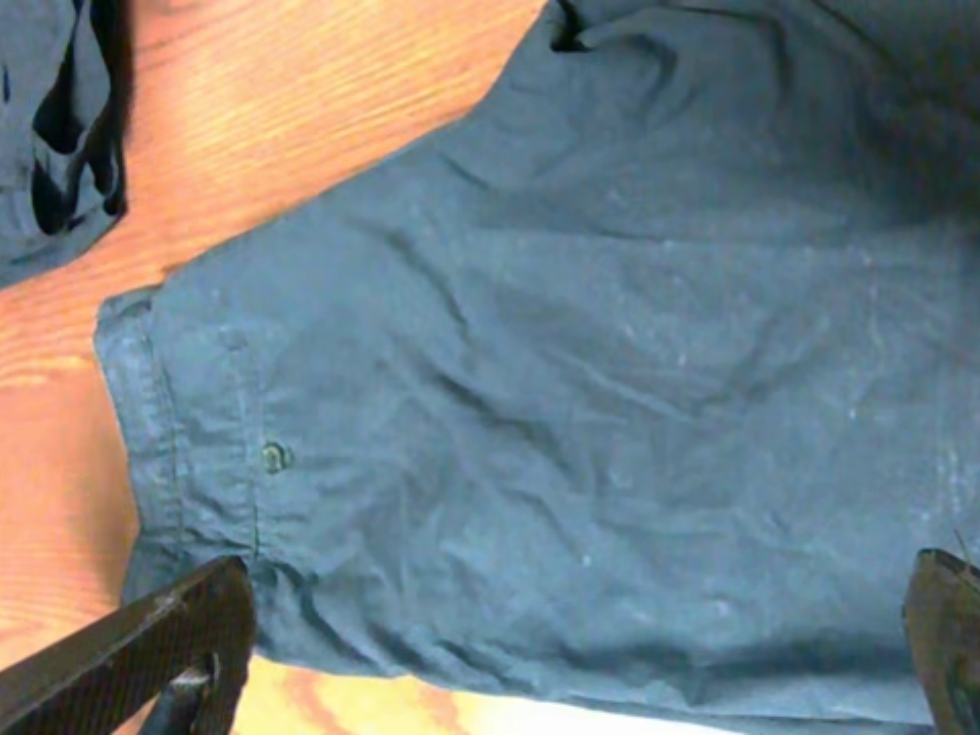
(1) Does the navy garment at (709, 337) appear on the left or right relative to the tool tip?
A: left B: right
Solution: B
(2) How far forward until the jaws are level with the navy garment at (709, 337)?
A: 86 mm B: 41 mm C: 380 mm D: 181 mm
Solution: D
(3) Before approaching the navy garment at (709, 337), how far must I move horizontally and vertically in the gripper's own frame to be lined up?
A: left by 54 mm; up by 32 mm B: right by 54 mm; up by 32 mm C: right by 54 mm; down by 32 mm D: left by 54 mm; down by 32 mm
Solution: C
